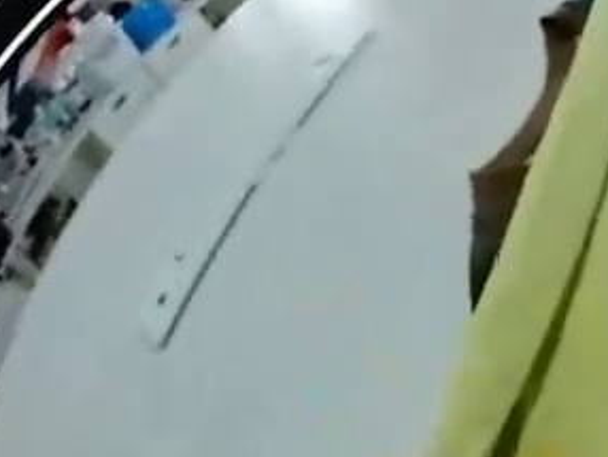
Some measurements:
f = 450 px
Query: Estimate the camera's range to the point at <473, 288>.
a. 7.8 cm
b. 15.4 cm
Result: b.
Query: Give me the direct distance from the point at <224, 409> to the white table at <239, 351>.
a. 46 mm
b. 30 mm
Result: b.
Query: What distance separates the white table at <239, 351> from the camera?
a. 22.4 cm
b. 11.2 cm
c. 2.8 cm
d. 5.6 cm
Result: a.
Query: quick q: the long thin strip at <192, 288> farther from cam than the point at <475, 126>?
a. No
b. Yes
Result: b.
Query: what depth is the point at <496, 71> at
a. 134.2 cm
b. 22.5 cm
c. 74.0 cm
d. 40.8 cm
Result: b.
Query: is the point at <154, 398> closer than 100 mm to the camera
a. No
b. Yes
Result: a.
